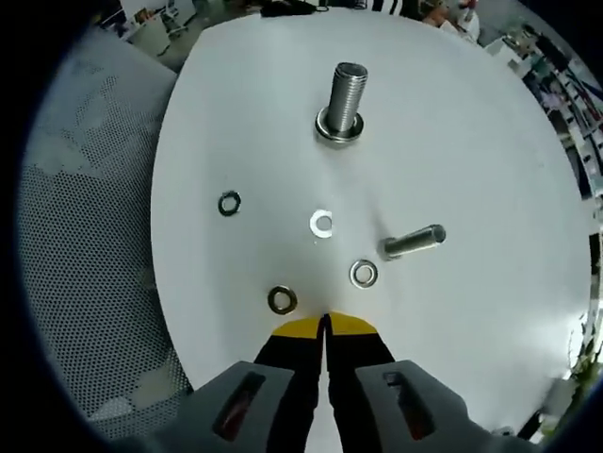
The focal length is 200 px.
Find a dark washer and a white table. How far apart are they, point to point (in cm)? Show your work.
Dark washer: pixel (281, 300), depth ≈ 12.5 cm
White table: pixel (471, 142), depth ≈ 16.9 cm
Offset across the image ≈ 25.7 cm
Depth offset = 16.9 - 12.5 = 4.4 cm
Distance = sqrt(offset across the image^2 + depth offset^2) = sqrt(25.7^2 + 4.4^2) = 26.1 cm
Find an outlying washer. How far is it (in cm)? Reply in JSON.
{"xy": [229, 202], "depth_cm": 13.8}
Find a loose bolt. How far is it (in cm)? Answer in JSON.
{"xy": [413, 243], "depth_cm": 9.5}
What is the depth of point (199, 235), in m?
0.131
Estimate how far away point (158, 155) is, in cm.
14.4
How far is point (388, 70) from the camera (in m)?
0.186
